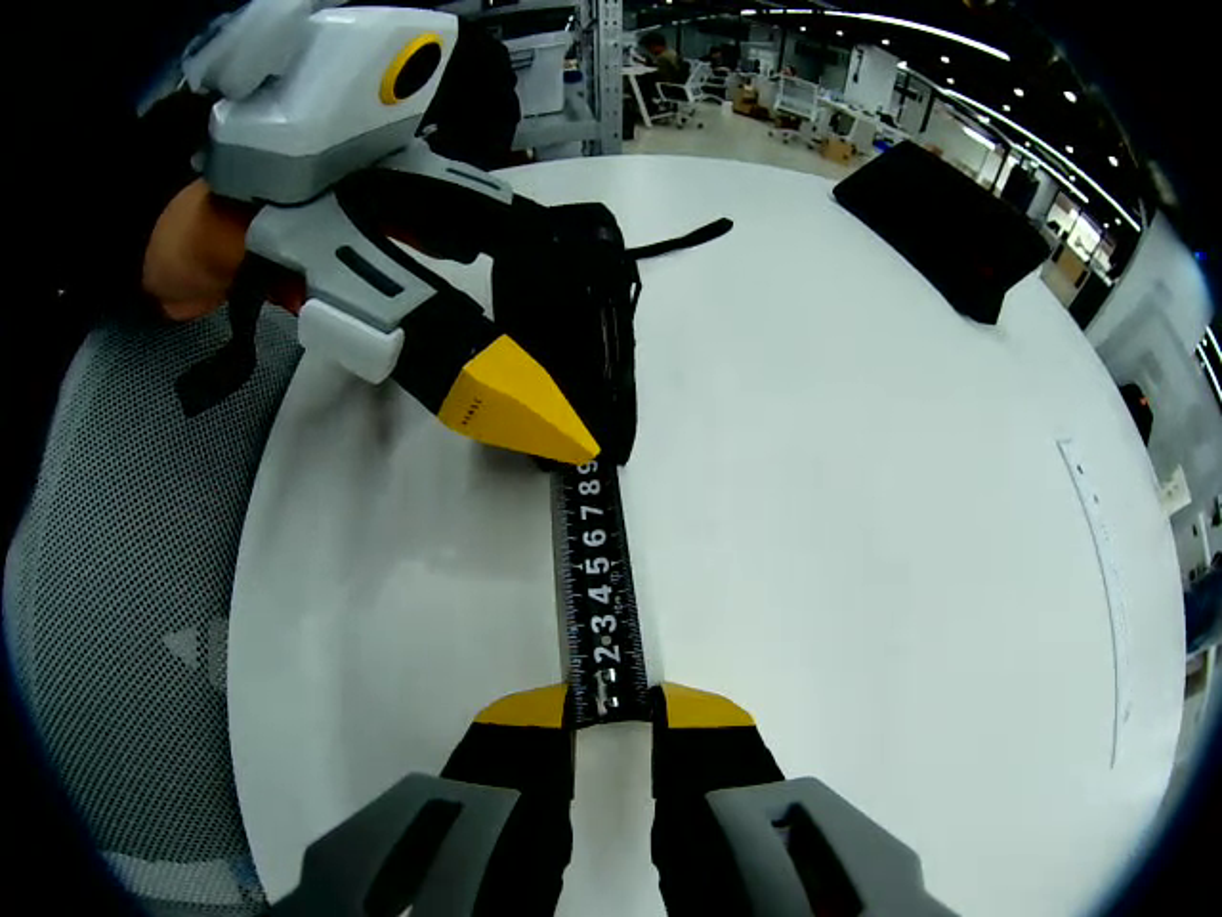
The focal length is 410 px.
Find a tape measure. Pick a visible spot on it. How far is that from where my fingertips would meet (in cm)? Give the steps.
Where the fingertips would meet: pixel (625, 668), depth ~ 12.5 cm
Tape measure: pixel (608, 686), depth ~ 10.2 cm
Ahead = object depth - fingertip depth = 10.2 - 12.5 = -2.3 cm
Right of the fingertips ~ -0.5 cm
Down from the fingertips ~ -0.5 cm
Total distance = sqrt(ahead**2 + right**2 + down**2) = sqrt((-2.3)**2 + (-0.5)**2 + (-0.5)**2) = 2.4 cm
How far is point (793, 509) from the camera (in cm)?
15.6
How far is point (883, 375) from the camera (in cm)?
18.7
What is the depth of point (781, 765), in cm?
11.1
